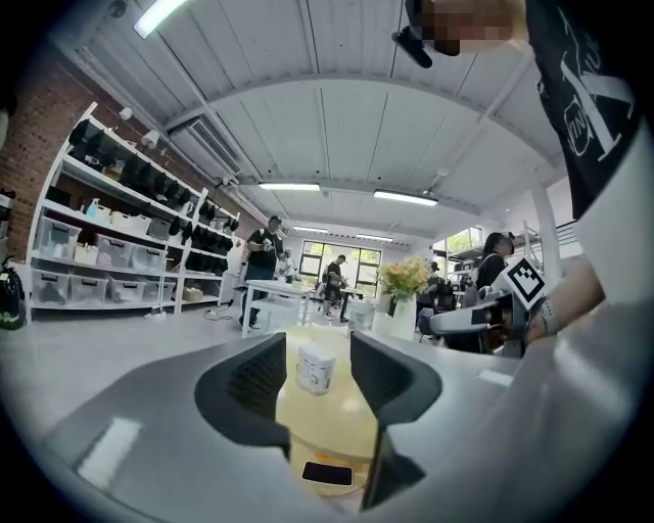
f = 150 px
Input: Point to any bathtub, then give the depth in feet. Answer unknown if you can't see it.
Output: unknown
Input: Work out how far the spot at [365, 266] is from the camera's viewpoint. [feet] Digits only.
Output: 17.9
Input: Quick sanity check: the container at [315, 369] more than 1ft out from the camera? Yes or no? Answer unknown if you can't see it.
Output: no
Input: If I'm looking through this camera, how far away is the spot at [251, 171] in feet? Digits only.
Output: 9.7
